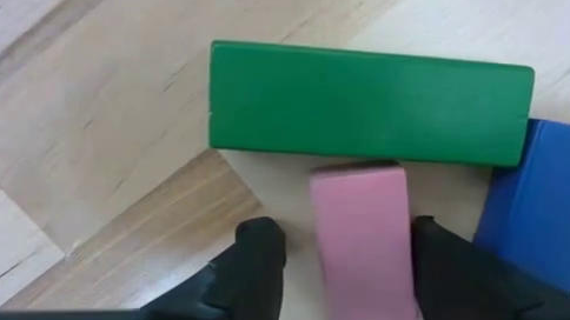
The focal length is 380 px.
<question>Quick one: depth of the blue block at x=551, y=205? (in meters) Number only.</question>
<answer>0.089</answer>
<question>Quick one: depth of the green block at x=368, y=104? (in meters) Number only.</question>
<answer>0.086</answer>
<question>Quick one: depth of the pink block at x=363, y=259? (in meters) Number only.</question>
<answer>0.094</answer>
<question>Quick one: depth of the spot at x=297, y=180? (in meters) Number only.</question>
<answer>0.104</answer>
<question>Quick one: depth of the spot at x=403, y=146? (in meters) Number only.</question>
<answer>0.088</answer>
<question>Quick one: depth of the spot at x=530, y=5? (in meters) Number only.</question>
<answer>0.094</answer>
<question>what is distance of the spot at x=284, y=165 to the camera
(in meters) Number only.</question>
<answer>0.103</answer>
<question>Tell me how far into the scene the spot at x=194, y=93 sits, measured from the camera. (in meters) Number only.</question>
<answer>0.100</answer>
